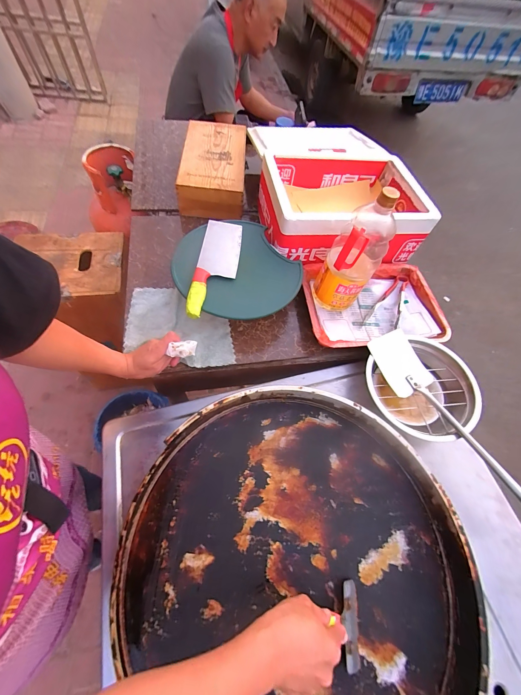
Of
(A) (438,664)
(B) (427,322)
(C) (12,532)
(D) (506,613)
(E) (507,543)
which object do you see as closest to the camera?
(C) (12,532)

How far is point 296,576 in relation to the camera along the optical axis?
0.433 m

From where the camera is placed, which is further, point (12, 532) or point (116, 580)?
point (116, 580)

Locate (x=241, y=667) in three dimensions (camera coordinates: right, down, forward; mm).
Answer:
(-17, 302, 257)

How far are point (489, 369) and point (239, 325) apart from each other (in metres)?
1.894

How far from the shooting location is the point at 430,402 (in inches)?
21.98

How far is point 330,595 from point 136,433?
0.442 meters

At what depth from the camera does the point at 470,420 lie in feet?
1.743

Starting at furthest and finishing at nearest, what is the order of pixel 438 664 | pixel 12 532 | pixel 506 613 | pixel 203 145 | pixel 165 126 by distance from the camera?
pixel 165 126 > pixel 203 145 > pixel 506 613 > pixel 438 664 > pixel 12 532

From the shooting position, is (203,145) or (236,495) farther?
(203,145)

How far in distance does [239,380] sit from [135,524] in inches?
13.83

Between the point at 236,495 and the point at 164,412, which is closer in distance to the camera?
the point at 236,495

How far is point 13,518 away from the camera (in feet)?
0.789

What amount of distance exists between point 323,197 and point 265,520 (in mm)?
888

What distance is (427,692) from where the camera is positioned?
37.7cm

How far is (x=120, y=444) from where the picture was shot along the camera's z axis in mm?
548

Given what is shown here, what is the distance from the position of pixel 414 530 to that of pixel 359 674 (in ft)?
0.689

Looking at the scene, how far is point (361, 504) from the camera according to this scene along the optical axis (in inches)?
18.98

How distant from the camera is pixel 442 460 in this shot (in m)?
0.564

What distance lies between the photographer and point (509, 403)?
1.616m

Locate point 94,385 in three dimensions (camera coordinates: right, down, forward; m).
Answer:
(-0.775, 0.178, 1.270)

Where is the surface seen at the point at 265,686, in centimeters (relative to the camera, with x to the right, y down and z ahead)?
(0.5, 33.4, 26.8)

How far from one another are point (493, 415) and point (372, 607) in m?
1.690
